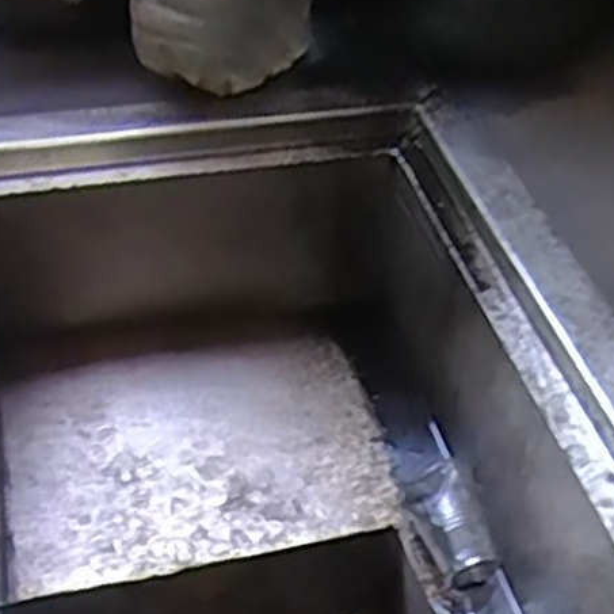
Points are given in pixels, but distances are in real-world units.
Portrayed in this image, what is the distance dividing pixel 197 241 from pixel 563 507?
433 mm

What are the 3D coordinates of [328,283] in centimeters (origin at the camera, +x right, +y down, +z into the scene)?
(2.2, -2.4, 99.9)

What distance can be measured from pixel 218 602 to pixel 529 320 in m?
0.303

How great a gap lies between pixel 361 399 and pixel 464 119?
27.2 centimetres

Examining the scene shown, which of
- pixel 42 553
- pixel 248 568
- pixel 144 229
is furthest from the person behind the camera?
pixel 144 229

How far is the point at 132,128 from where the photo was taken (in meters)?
0.882

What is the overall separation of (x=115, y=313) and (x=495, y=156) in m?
0.394

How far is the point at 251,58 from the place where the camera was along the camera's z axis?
0.891m

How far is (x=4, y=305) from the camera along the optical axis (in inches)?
34.85

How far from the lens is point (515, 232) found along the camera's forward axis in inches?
29.81

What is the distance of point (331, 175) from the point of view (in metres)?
0.909

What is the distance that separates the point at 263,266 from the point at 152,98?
7.72 inches

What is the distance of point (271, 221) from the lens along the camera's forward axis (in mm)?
935

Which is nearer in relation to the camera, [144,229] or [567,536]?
[567,536]

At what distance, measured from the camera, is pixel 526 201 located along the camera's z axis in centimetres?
78.5

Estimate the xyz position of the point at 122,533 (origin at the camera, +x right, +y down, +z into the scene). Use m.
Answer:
(-0.149, 0.183, 0.788)

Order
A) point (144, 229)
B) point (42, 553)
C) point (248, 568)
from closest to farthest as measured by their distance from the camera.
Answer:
point (248, 568)
point (42, 553)
point (144, 229)

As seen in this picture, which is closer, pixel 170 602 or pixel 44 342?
pixel 170 602

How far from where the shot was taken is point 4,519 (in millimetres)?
804

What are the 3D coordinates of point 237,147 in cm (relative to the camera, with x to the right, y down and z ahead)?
(-6.2, -14.4, 88.0)

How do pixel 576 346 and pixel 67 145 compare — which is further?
pixel 67 145

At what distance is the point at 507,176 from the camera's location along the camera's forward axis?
0.813 meters

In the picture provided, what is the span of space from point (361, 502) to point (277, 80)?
39.7cm
